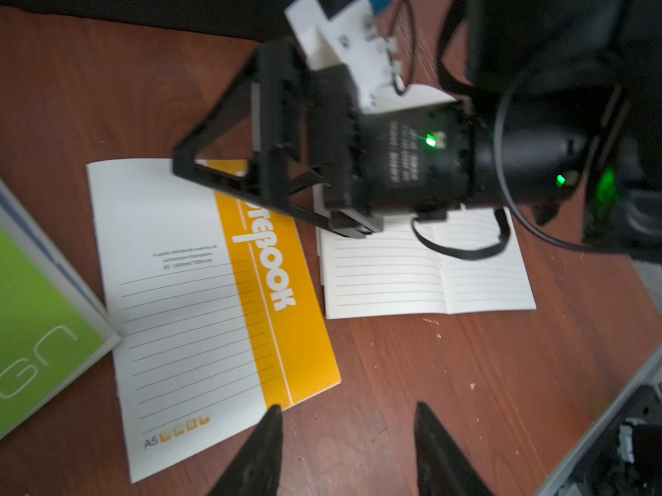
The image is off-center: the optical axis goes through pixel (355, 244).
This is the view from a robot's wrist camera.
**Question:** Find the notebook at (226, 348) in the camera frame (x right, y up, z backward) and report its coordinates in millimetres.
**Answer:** [-91, -63, -203]

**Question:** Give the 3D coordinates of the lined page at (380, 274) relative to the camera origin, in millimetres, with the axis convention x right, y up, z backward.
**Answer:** [28, -17, -267]

